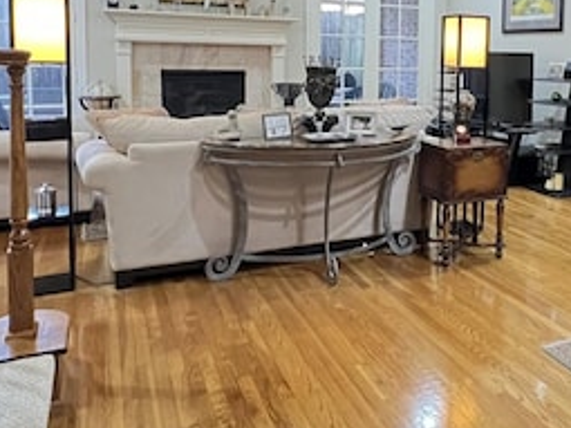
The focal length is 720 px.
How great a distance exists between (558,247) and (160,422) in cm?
286

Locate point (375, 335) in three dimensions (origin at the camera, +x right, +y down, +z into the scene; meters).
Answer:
(0.40, 0.52, 3.14)

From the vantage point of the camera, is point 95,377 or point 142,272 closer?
point 95,377

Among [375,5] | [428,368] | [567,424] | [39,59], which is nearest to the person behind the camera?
[567,424]

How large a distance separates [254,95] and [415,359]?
5194 mm

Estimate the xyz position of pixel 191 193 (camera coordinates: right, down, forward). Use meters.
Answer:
(-0.46, -0.11, 3.86)

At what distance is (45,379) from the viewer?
254 centimetres

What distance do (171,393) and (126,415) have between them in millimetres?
193

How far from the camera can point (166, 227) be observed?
386 centimetres

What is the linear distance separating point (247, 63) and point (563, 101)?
3.26 metres

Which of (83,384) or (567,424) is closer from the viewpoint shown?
(567,424)

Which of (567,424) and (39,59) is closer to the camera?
(567,424)

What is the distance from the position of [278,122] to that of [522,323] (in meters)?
1.63

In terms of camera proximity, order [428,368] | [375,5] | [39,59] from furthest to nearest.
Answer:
[375,5] → [39,59] → [428,368]

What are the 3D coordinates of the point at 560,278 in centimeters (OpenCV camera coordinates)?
(150, 36, 375)

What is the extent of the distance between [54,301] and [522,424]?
7.66 feet

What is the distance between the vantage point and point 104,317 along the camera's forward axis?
349 cm

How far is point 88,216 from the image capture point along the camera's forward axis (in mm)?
5246

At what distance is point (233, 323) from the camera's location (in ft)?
11.0

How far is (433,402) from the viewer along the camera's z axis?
2.50 m

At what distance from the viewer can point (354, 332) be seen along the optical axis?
3.18m

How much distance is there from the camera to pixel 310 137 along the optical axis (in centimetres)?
383

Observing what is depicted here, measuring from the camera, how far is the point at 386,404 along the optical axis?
8.24 feet
